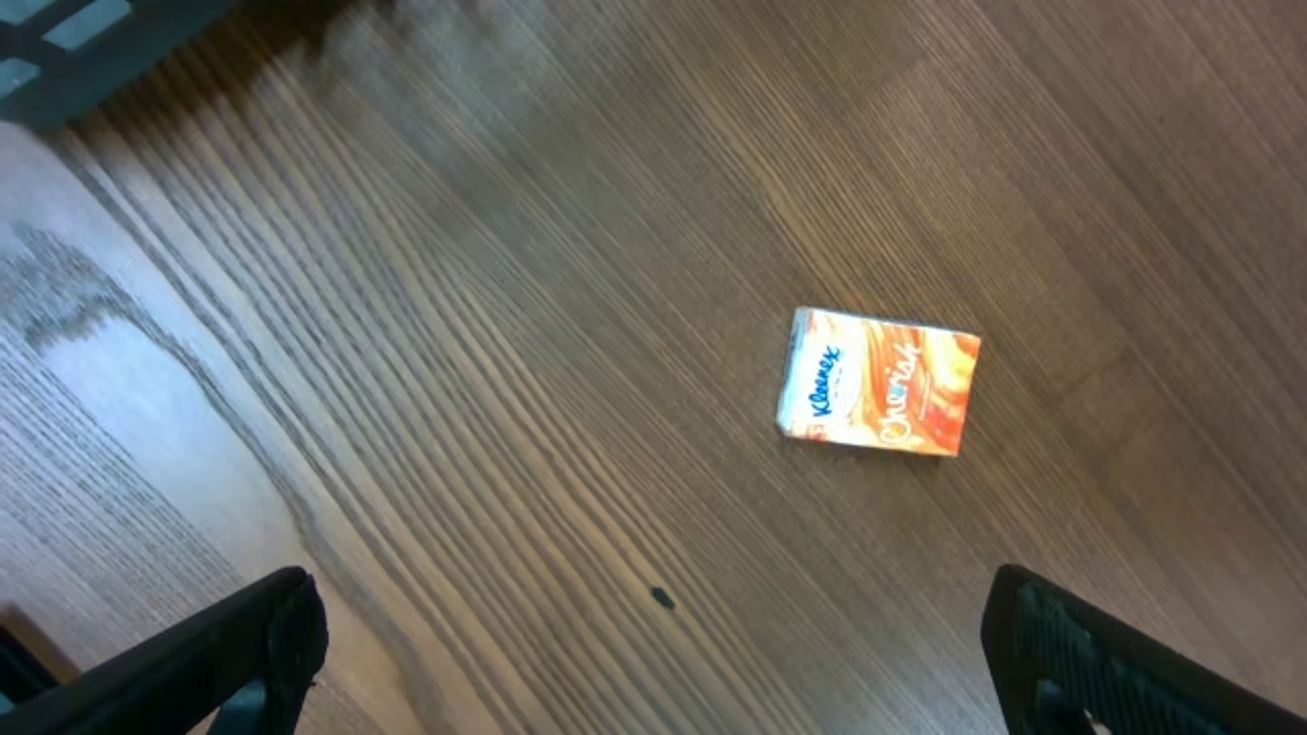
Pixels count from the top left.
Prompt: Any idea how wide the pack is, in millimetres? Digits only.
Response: 50

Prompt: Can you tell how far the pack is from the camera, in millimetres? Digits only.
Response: 266

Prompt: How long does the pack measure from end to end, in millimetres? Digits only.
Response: 75

